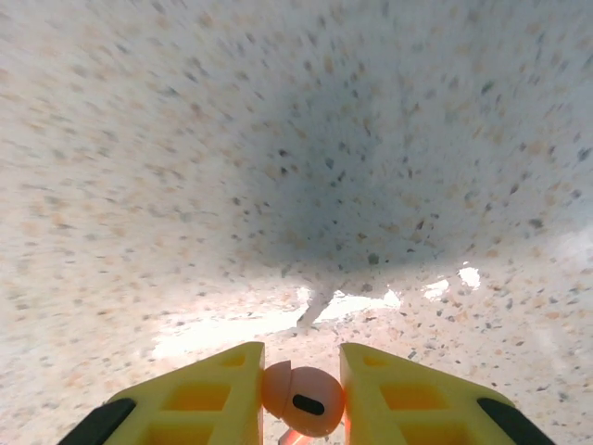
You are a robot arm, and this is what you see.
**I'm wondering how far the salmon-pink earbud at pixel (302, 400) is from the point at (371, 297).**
Approximately 4.7 cm.

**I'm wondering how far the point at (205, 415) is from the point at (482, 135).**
Approximately 10.0 cm.

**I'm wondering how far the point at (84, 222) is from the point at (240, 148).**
Approximately 5.9 cm.

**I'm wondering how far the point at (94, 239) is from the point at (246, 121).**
Approximately 6.6 cm.

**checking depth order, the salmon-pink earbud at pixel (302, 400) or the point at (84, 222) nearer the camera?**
Closer: the salmon-pink earbud at pixel (302, 400)

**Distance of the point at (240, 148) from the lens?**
The camera is 11.0 cm from the point at (240, 148).

